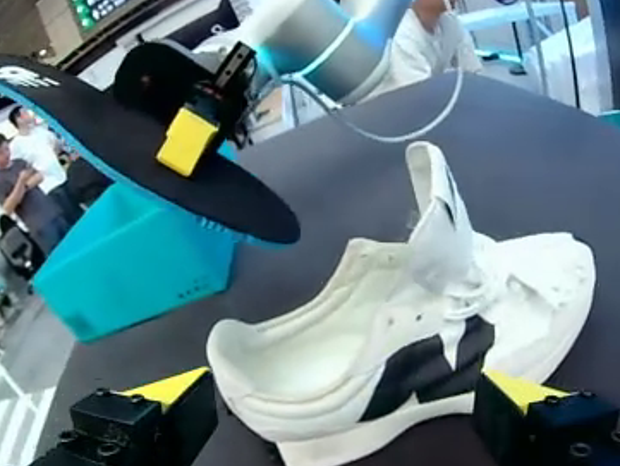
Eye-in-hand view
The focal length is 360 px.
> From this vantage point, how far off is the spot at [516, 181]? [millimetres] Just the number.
406
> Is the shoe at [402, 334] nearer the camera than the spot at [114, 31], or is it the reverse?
shoe at [402, 334]
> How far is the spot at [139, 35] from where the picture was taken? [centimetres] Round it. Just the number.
551
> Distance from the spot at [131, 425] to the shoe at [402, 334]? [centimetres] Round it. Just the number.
15
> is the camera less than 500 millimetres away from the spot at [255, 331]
Yes.
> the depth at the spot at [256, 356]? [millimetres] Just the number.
217
